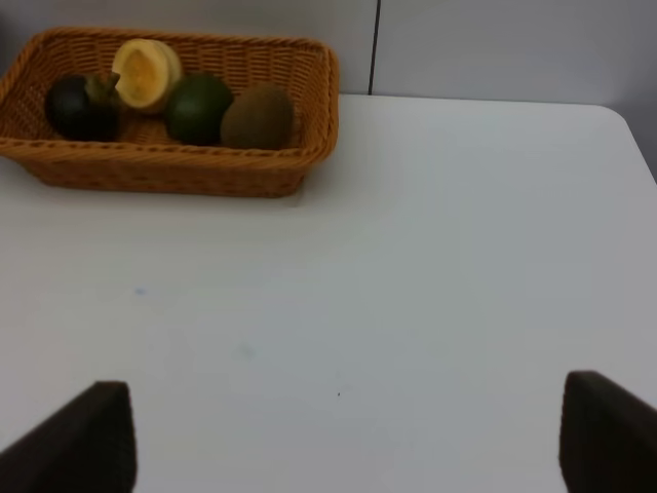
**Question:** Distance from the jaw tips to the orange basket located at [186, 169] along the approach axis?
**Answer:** Roughly 394 mm.

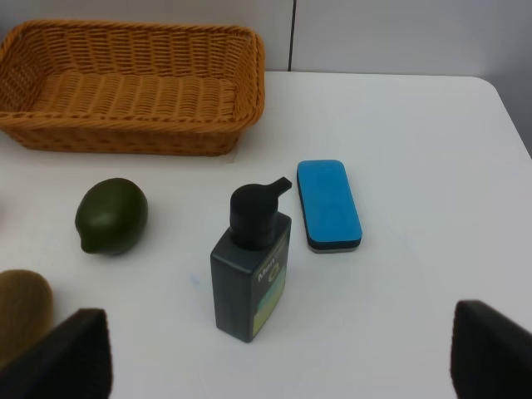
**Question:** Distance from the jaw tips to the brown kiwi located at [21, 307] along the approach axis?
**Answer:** Roughly 209 mm.

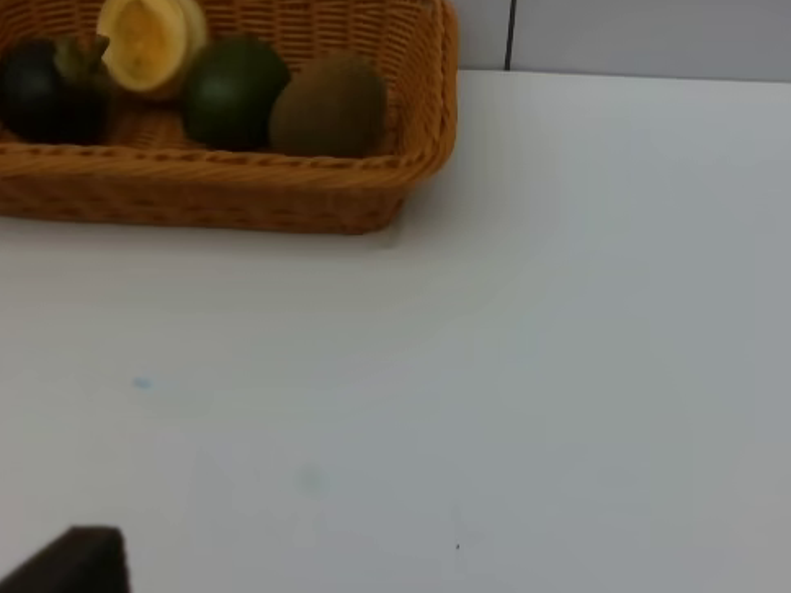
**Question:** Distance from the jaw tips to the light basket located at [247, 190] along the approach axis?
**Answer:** Roughly 392 mm.

